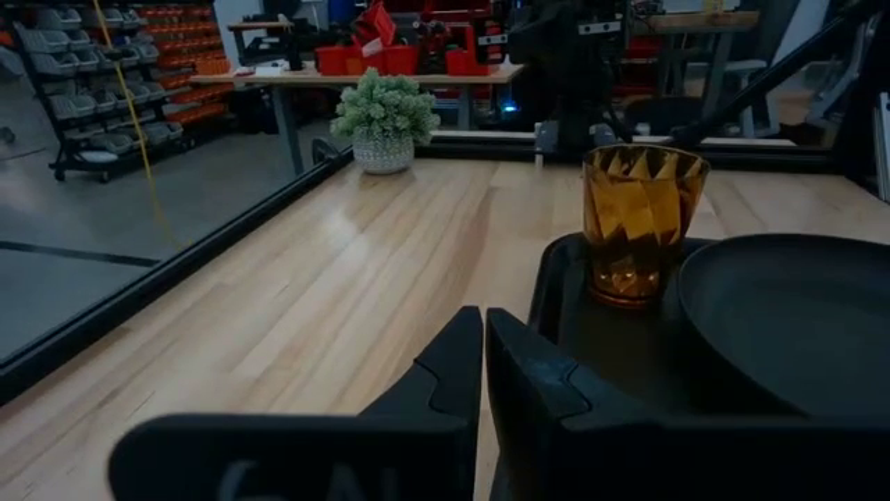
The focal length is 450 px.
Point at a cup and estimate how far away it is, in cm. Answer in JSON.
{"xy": [644, 180], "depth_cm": 31.2}
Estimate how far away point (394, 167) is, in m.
0.691
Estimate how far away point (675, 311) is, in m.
0.359
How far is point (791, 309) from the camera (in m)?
0.345
